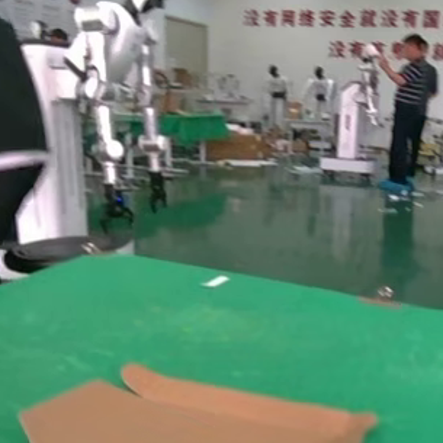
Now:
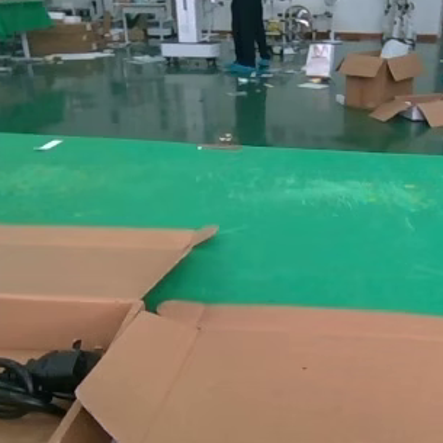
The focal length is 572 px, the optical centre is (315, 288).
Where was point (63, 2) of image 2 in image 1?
[240, 115]
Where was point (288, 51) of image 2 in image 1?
[440, 171]
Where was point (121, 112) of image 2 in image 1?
[274, 216]
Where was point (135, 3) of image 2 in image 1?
[302, 120]
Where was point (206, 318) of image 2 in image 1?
out of view
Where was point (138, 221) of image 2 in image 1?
[294, 391]
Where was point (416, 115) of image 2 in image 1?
out of view
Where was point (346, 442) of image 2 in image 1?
out of view
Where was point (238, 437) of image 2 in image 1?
out of view
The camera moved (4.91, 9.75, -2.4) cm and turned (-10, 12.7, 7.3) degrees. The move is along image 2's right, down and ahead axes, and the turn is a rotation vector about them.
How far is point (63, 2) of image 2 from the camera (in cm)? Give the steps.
Same point in image 1: (240, 115)
Lens distortion: too large to triangulate
Estimated depth ≈ 613.6 cm
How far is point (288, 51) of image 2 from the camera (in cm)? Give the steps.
Same point in image 1: (440, 171)
Lens distortion: small
With the camera's turn undone = (440, 171) rotated by (10, -12.7, -7.3) degrees = (292, 58)
Disparity in y = 58 - 51 = 7 px, too small to triangulate
Estimated depth ≈ 608.2 cm
